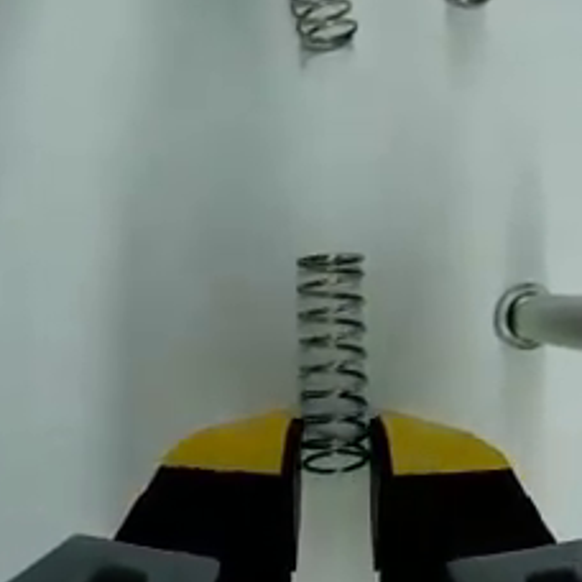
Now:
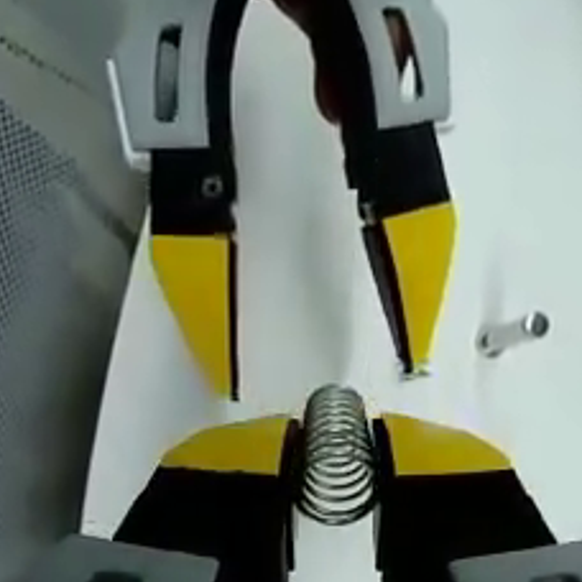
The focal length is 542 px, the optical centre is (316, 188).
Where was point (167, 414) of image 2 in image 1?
out of view
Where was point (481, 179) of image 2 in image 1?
out of view
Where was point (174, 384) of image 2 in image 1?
out of view
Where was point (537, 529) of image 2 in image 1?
on the gripper
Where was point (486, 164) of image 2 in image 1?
out of view
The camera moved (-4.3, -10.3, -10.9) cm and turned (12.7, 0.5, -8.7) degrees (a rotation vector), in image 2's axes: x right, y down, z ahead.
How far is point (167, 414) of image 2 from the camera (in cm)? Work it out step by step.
In image 1: out of view, so can't triangulate
Depth ≈ 24.3 cm
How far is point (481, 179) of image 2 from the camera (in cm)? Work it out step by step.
In image 1: out of view, so can't triangulate
Depth ≈ 30.4 cm
